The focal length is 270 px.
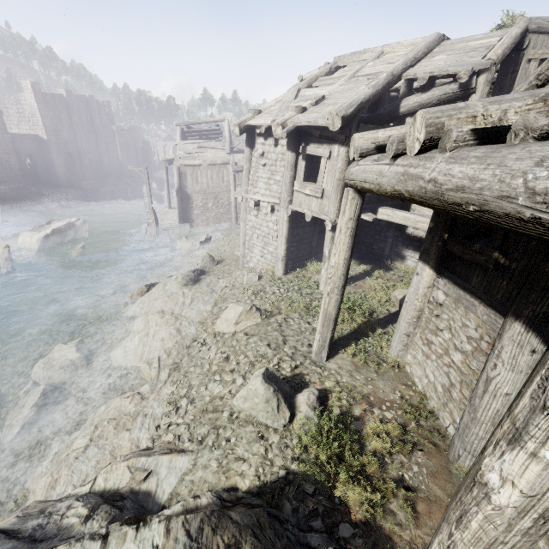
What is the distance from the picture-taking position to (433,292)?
19.2ft

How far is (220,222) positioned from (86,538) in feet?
87.4

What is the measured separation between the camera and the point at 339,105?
777 cm

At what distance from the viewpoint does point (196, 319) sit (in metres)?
9.94

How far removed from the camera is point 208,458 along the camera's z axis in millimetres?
4969

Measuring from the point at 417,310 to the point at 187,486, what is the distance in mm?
5737

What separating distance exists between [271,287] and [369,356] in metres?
4.75

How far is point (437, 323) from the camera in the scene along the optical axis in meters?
5.64

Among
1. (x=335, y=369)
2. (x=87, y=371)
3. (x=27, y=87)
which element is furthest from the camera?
(x=27, y=87)

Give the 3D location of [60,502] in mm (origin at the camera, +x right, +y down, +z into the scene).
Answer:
(-3387, 3604, 4344)

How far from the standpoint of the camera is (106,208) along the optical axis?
3478 centimetres

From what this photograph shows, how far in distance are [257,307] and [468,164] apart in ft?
24.2

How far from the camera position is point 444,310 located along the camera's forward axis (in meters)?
5.60

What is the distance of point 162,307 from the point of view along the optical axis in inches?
424

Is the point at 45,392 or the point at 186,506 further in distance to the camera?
the point at 45,392

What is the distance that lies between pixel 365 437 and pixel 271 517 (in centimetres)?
226

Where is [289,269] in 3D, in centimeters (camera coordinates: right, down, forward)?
(66, -21, 1211)

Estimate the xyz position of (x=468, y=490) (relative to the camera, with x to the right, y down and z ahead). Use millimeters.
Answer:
(1331, 1478, 1881)

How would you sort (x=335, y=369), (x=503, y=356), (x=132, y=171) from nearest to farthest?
(x=503, y=356) < (x=335, y=369) < (x=132, y=171)

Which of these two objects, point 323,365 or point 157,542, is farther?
point 323,365

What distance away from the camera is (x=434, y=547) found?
2.17 m

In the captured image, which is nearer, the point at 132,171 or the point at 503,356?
the point at 503,356

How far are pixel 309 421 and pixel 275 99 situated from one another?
11995mm
